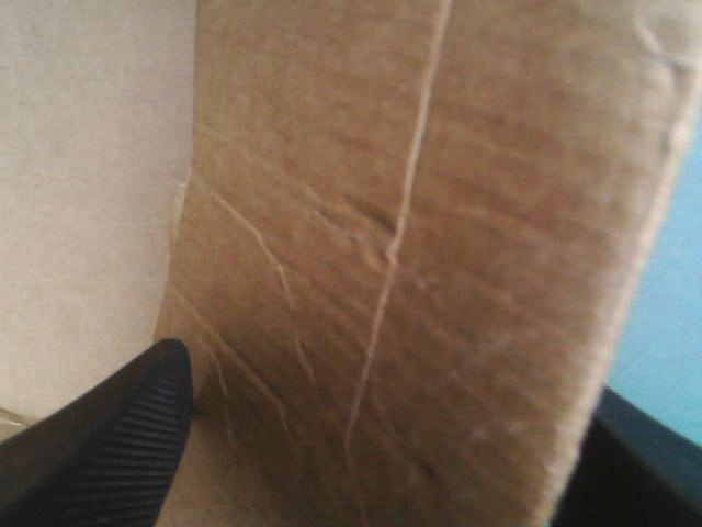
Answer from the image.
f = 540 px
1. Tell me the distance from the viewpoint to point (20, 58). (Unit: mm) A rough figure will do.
Somewhere near 166 millimetres.
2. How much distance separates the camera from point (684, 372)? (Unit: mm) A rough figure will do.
Estimated at 173 millimetres.
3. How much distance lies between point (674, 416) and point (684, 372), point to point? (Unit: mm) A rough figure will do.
Around 15 millimetres, point to point.
